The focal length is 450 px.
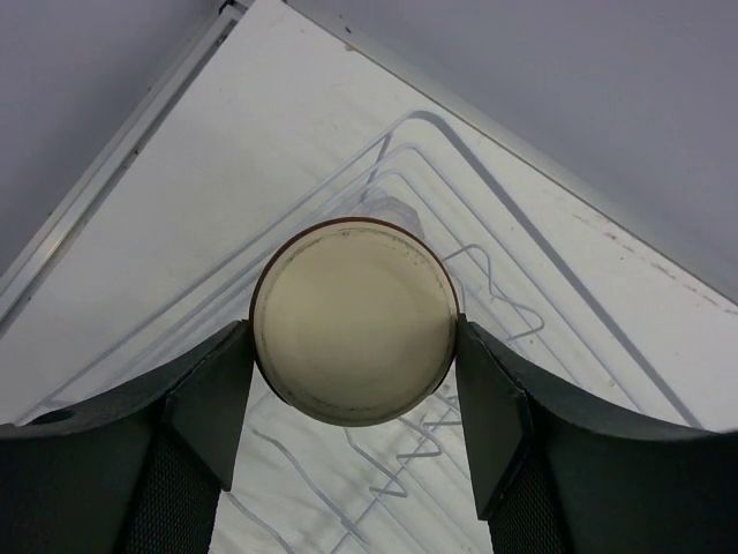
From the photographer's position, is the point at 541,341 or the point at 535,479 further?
the point at 541,341

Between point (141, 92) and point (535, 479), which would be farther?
point (141, 92)

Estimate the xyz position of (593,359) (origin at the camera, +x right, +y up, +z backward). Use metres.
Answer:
(0.209, -0.076, -0.431)

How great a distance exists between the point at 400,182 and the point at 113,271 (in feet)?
0.788

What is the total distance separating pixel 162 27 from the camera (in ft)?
1.117

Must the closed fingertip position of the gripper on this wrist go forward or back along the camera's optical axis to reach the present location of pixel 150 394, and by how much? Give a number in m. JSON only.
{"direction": "back", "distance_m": 0.061}

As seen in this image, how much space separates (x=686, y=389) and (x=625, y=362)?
83mm

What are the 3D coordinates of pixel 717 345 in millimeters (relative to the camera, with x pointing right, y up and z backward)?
(374, -71, -487)

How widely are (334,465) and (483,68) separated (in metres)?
0.370

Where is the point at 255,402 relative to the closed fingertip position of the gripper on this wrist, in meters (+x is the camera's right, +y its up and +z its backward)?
(-0.081, -0.065, -0.181)

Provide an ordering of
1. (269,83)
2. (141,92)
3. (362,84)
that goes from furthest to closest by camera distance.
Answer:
(362,84)
(269,83)
(141,92)

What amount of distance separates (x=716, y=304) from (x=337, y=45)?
492mm

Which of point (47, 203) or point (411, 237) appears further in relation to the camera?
point (47, 203)

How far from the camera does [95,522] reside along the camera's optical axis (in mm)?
66

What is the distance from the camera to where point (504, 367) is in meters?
0.100

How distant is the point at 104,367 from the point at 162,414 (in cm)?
26.6

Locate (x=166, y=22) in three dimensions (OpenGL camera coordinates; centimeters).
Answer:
(-16.2, 19.9, -34.3)

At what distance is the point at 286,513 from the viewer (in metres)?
0.321

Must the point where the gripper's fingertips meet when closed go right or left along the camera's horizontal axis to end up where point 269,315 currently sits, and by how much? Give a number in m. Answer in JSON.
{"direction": "left", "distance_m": 0.024}

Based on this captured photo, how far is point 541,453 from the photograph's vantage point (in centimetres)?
7.0

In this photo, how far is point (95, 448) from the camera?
0.211ft

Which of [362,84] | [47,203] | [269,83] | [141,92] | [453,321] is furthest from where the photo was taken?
[362,84]

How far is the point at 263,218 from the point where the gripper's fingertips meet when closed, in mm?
238

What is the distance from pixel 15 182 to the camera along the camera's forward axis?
28.1 centimetres

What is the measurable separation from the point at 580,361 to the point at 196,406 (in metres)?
0.405

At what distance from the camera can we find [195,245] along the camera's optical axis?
339mm

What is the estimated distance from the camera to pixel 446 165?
16.66 inches
